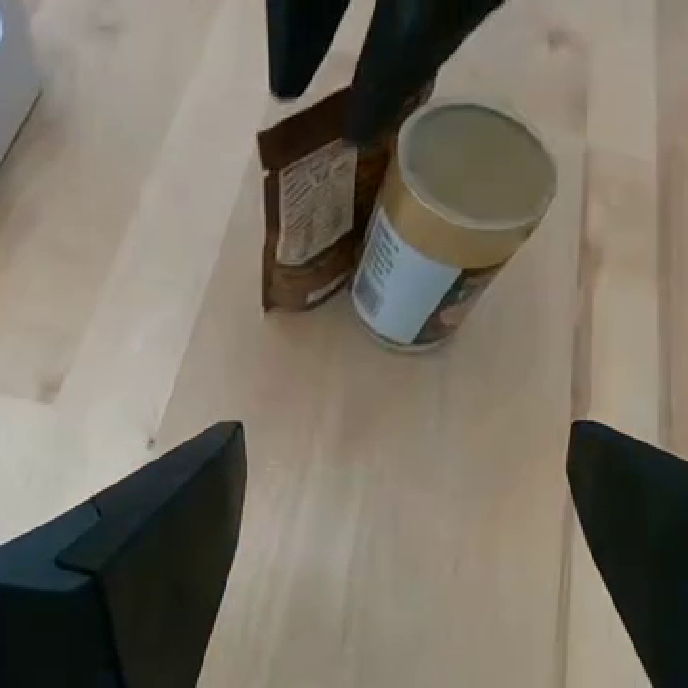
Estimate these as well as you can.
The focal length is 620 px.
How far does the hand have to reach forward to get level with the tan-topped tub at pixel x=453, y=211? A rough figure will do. 112 mm
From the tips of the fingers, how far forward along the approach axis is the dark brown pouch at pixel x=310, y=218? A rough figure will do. 146 mm
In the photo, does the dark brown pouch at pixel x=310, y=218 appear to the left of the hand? Yep
